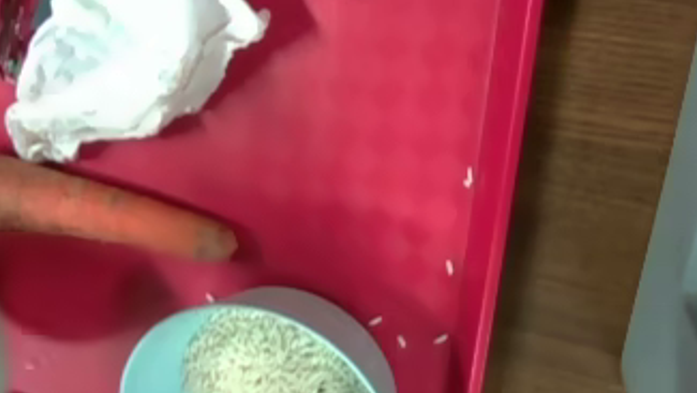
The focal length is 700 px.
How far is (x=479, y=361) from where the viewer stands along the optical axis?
0.883 ft

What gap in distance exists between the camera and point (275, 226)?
297mm

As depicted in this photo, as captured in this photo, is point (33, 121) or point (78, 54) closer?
point (78, 54)

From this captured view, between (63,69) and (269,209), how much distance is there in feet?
0.318

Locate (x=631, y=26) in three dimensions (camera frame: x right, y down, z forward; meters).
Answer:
(0.099, -0.059, 0.236)

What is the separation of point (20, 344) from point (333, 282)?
0.577 feet

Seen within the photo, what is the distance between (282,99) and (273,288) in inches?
3.18

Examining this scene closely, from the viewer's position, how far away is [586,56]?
0.243 metres

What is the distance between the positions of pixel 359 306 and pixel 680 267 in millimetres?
135

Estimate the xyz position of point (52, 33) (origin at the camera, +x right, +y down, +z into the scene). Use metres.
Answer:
(-0.108, -0.060, 0.263)

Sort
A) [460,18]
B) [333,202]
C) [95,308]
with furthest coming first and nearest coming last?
[95,308]
[333,202]
[460,18]

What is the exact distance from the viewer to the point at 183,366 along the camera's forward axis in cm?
31.2

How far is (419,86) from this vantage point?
263mm

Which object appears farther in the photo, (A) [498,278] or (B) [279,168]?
(B) [279,168]

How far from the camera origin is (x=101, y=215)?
0.297 meters

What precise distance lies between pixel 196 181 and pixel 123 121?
3.9 cm

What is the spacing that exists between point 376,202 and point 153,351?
0.364 feet

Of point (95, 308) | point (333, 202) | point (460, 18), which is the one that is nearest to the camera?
point (460, 18)

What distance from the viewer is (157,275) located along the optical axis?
32.2 cm

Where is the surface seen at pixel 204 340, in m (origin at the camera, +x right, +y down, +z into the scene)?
(-0.062, 0.063, 0.309)

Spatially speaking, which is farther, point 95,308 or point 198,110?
point 95,308

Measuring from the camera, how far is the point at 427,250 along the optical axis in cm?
28.0

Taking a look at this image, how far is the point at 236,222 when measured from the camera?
0.302 meters
